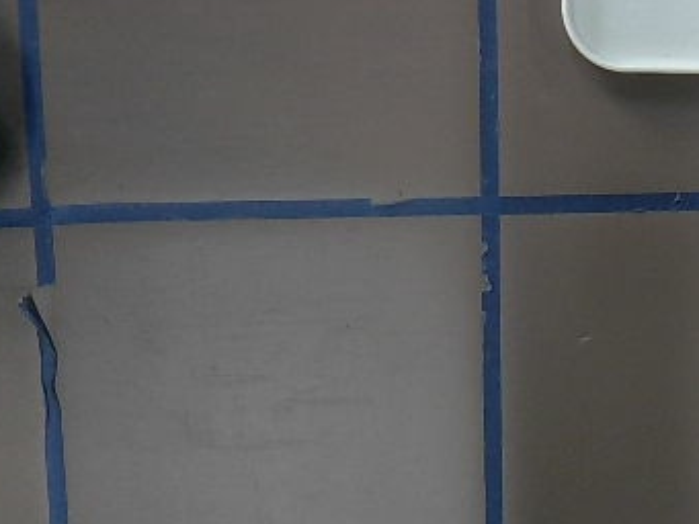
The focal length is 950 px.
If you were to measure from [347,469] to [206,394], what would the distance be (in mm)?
88

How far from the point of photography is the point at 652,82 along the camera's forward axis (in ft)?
1.63

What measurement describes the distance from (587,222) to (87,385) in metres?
0.29

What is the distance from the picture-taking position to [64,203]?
53.6cm

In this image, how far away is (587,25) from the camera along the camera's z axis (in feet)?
1.63

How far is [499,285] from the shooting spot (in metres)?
0.51

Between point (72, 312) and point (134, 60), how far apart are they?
0.459 feet

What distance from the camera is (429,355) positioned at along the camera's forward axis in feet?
1.70

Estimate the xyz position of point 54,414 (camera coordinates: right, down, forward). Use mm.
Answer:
(-161, 85, 543)

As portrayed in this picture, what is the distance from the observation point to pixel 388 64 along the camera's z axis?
512 mm

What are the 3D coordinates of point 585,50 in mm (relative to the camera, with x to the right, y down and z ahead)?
(123, -111, 490)

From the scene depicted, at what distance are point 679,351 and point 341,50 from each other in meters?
0.24

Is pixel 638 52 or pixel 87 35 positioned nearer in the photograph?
pixel 638 52

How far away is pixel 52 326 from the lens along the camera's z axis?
54.0cm

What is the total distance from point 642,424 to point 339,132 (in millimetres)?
231

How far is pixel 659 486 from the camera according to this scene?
0.51 meters

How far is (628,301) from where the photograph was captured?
1.652ft

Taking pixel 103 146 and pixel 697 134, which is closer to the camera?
pixel 697 134

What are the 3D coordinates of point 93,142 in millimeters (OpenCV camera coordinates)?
(-135, -64, 532)

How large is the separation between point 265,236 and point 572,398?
0.19m
